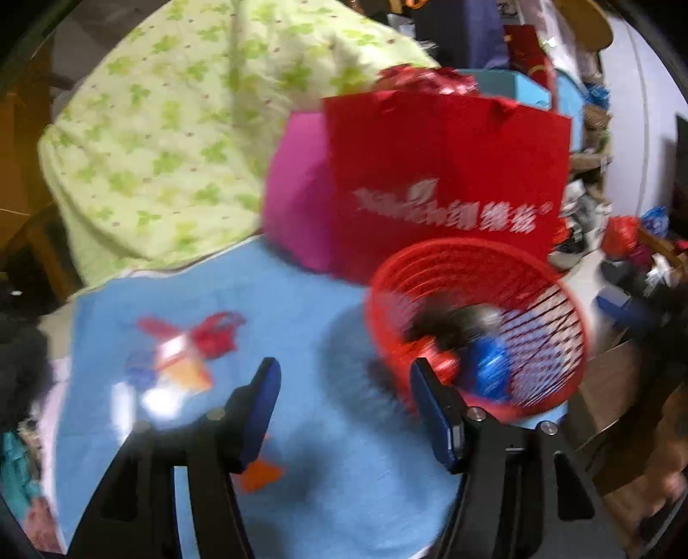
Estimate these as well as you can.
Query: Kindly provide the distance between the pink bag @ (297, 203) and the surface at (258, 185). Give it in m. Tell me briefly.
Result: Estimated: 0.494m.
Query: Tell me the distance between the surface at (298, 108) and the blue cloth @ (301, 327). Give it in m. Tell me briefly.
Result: Around 0.620m.
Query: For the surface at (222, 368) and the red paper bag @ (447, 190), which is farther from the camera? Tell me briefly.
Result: It would be the surface at (222, 368).
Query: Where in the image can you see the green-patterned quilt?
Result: (171, 130)
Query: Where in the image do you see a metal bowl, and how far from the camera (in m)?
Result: I don't see any metal bowl in this image.
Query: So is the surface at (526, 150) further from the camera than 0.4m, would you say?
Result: No.
